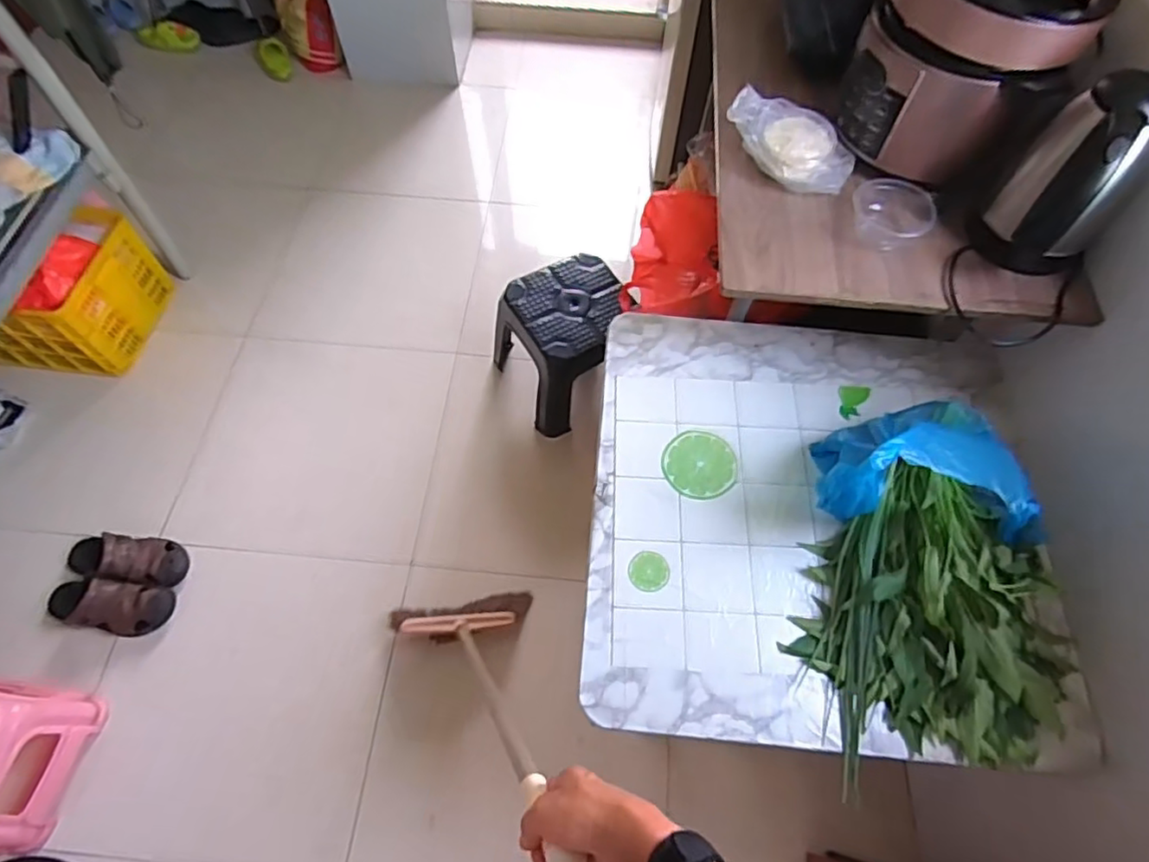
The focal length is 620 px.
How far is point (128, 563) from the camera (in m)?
1.330
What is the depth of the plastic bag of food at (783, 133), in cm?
93.6
